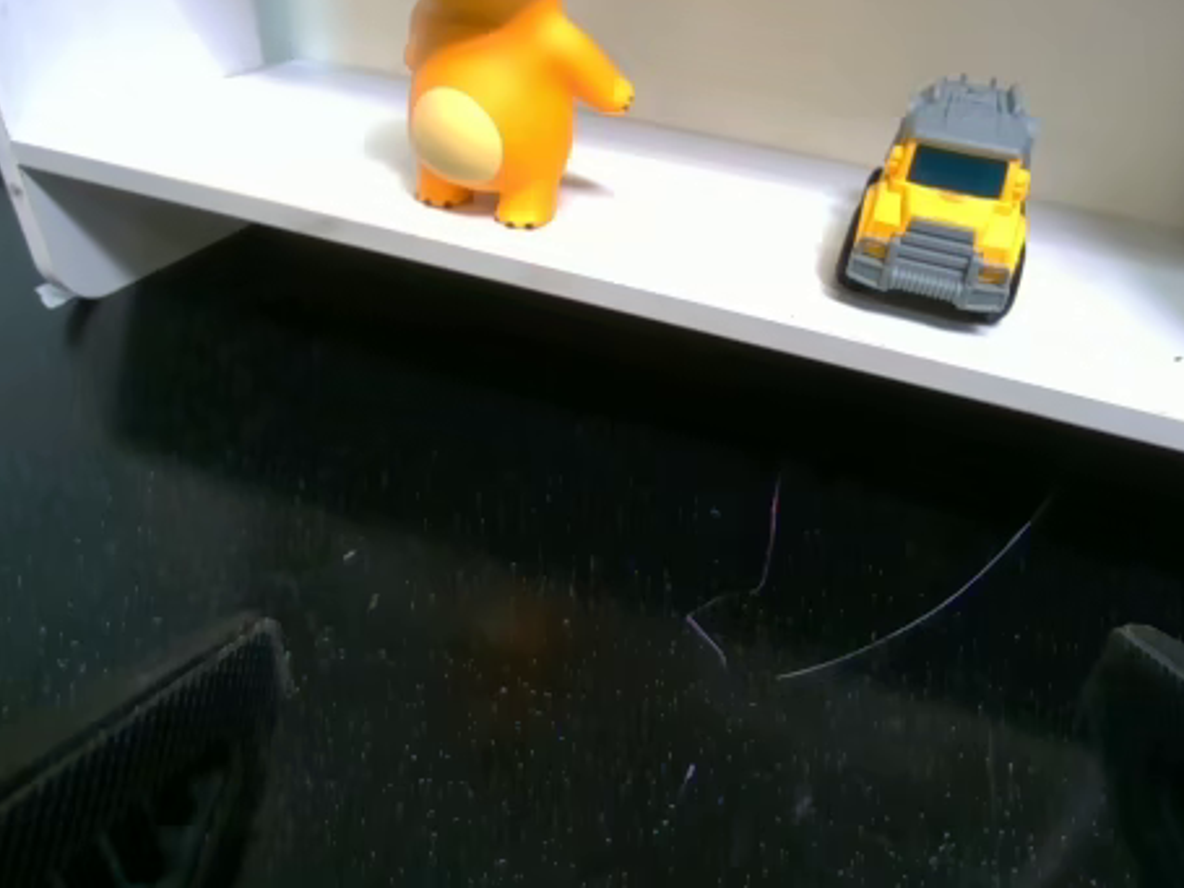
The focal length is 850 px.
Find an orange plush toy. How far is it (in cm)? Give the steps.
Pixel: (508, 63)
Endpoints: (412, 96), (616, 69)
Apparent span = √((616 - 412)² + (96 - 69)²) = 206 px
Real span ≈ 7.8 cm
Depth = focal length × real span / apparent span = 850 × 7.8 / 206 = 32.2 cm
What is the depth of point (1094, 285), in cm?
35.2
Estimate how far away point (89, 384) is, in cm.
38.5
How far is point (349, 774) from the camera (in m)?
0.240
